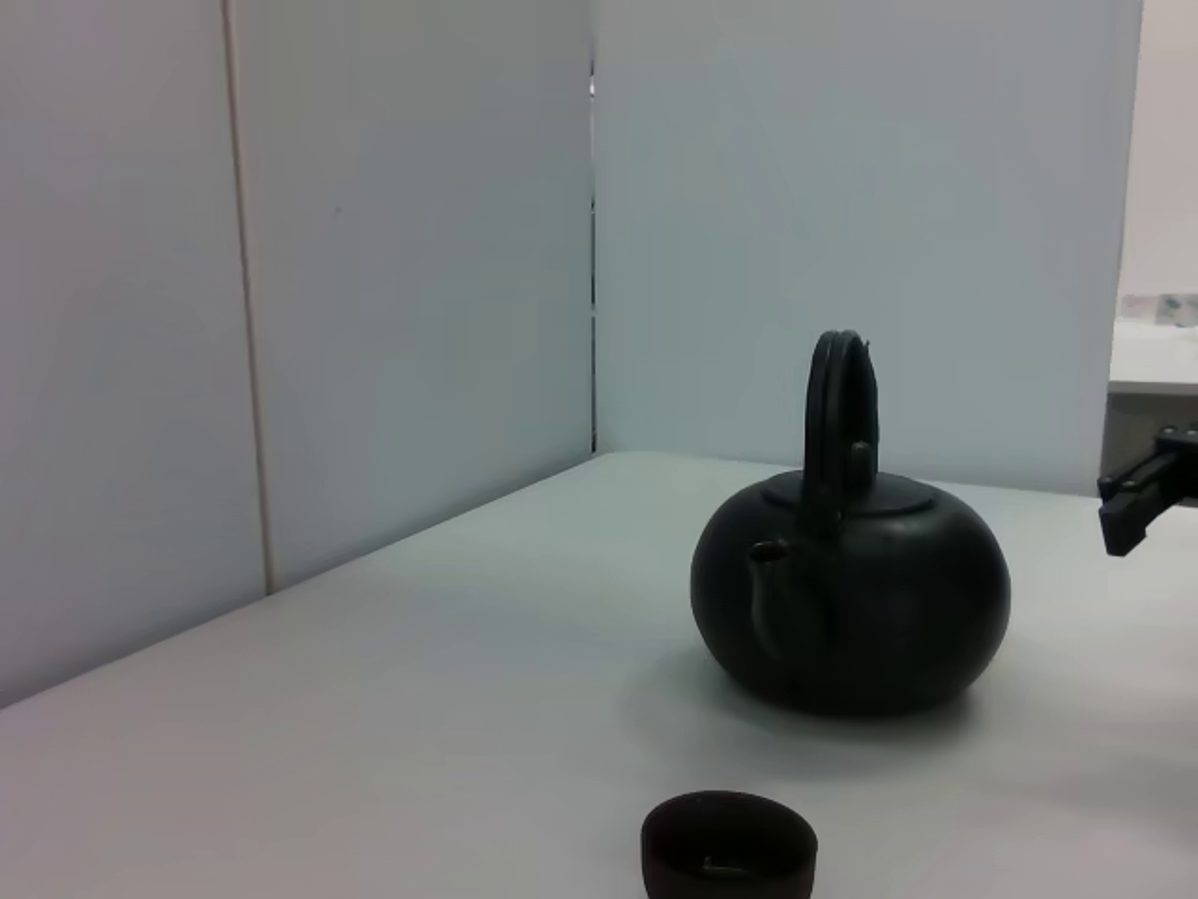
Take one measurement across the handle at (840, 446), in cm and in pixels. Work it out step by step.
Real size ~ 8.3 cm
Edges: (836, 528), (848, 331)
Size in pixels = sqrt((848 - 836)**2 + (528 - 331)**2) = 197 px
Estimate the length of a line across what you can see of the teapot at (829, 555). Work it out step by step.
Real size ~ 11.6 cm
Edges: (705, 639), (932, 487)
Size in pixels = sqrt((932 - 705)**2 + (639 - 487)**2) = 273 px
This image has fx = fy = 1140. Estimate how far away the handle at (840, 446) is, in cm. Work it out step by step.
Distance = focal length * real size / size in pixels = 1140 * 8.3 / 197 = 48.0 cm
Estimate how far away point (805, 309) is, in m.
0.888
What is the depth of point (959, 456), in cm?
86.4
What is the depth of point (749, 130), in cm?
87.8
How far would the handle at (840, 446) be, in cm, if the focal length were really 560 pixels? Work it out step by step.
Distance = focal length * real size / size in pixels = 560 * 8.3 / 197 = 23.6 cm
